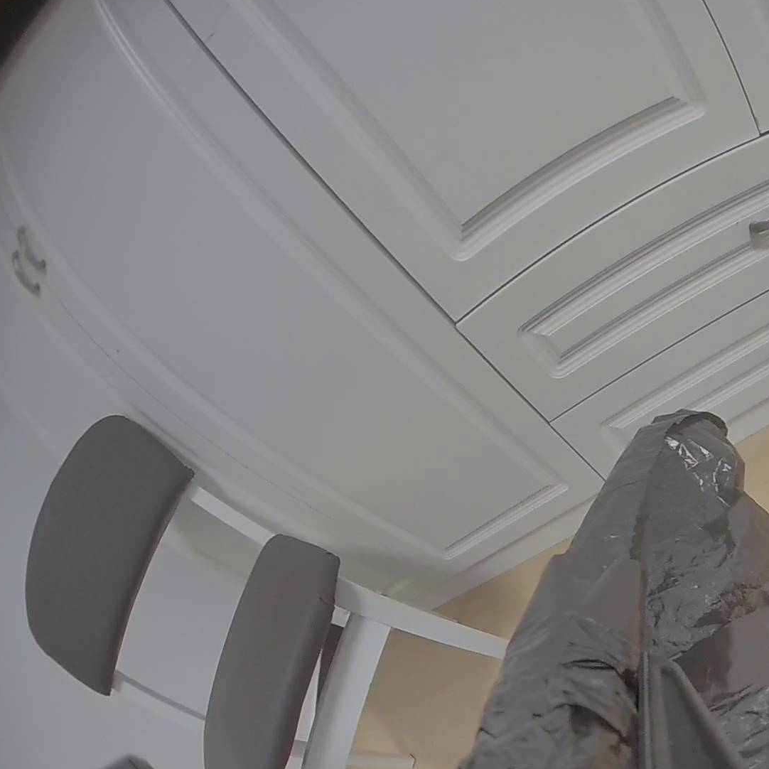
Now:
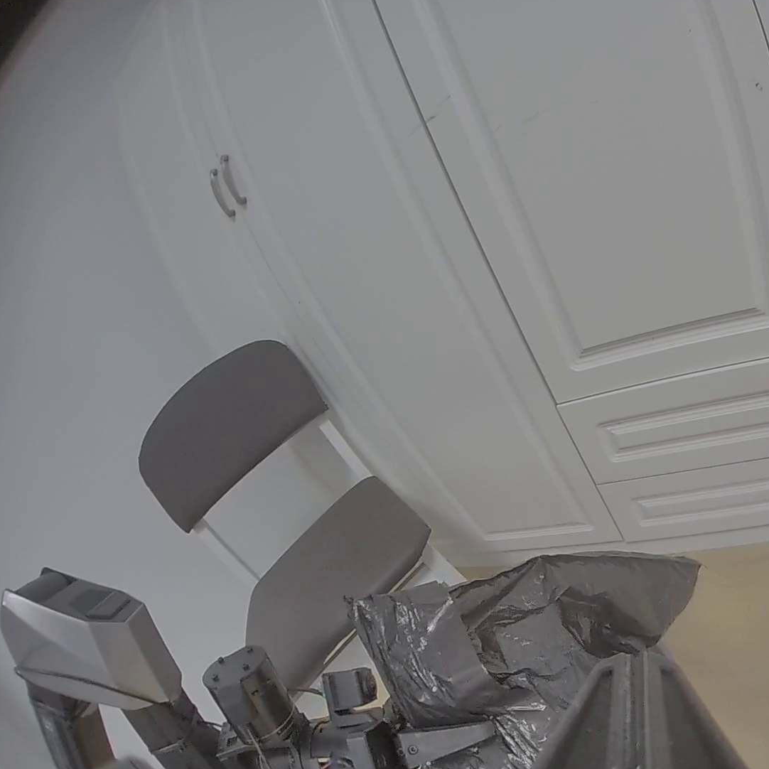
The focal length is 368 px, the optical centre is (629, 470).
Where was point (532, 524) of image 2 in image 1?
[493, 514]
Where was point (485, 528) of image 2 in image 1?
[441, 545]
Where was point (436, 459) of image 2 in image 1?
[342, 479]
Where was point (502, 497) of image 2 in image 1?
[442, 494]
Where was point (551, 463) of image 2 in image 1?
[482, 417]
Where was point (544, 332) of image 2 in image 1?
[404, 223]
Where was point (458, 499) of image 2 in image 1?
[392, 522]
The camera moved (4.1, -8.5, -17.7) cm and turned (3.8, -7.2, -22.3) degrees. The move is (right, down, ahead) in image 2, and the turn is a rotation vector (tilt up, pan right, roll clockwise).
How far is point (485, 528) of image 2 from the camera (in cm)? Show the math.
Same point in image 1: (441, 545)
Lens distortion: too large to triangulate
Estimated depth: about 84.2 cm
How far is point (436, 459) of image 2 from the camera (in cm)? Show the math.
Same point in image 1: (342, 479)
Lens distortion: too large to triangulate
Estimated depth: about 69.8 cm
